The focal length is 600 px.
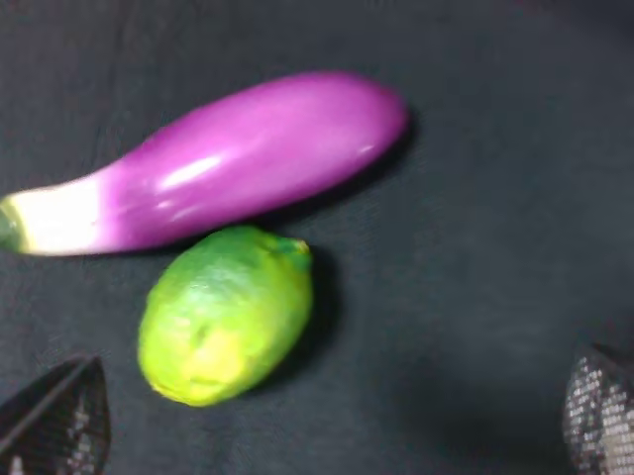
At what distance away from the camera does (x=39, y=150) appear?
0.280 meters

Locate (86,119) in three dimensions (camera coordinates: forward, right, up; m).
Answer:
(0.279, -0.106, 0.055)

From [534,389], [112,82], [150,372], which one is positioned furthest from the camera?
[534,389]

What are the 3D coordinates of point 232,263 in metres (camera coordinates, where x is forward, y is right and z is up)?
(0.244, -0.035, -0.010)

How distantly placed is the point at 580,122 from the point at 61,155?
9.51 inches

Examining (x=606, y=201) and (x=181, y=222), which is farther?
(x=606, y=201)

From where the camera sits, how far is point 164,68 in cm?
27.6

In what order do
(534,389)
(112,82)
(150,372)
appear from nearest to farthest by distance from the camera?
(150,372), (112,82), (534,389)

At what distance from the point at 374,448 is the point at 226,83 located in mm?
193

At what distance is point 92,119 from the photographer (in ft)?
0.914

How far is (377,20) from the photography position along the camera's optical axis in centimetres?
27.7

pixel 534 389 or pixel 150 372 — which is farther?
pixel 534 389

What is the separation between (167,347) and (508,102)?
7.41 inches

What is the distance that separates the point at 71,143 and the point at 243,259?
0.342 feet

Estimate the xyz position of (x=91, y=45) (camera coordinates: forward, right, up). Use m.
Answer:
(0.273, -0.102, 0.087)

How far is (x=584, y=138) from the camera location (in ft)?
0.942

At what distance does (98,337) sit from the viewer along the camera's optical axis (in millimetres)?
294

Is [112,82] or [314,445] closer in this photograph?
[112,82]

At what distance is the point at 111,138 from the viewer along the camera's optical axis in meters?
0.280

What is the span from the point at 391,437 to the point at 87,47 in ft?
0.772

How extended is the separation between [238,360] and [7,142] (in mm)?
150

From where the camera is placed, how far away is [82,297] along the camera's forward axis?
29.1 centimetres

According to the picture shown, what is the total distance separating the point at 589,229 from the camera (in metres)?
0.293
